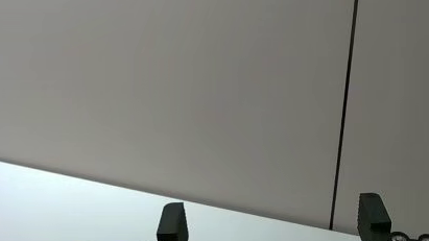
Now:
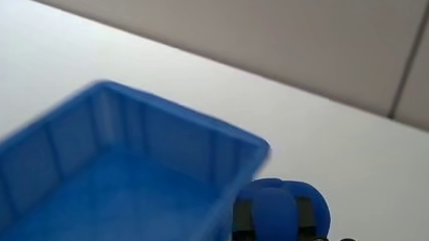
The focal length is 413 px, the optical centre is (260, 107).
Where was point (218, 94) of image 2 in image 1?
hidden
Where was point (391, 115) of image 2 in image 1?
[331, 226]
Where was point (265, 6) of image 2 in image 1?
[212, 150]
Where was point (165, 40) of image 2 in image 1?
[128, 184]
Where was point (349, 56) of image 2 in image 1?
[287, 183]
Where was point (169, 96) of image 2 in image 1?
out of view
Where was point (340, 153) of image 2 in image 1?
out of view
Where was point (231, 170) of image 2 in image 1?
out of view
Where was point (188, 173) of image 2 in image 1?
out of view
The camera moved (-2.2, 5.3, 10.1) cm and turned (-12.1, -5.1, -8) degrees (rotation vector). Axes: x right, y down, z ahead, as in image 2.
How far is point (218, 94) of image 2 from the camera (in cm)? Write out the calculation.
Match in image 1: hidden, so can't triangulate
Estimated depth ≈ 51.0 cm
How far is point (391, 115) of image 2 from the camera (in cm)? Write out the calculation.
Match in image 1: (331, 226)
Lens distortion: small
Corrected for the turn = (331, 226) rotated by (12.1, 5.1, 8) degrees = (355, 148)
Shift in x = 355 − 391 = -36 px
Pixels from centre = 355 − 260 = 95 px
Depth = (focal length × move right − pixels from centre × move ahead) ÷ shift = (413 × (-2.2) − 95 × 10.1) ÷ (-36) = (-908.6 − 959.5) ÷ (-36) = -1868.1 ÷ (-36) = 51.9 cm
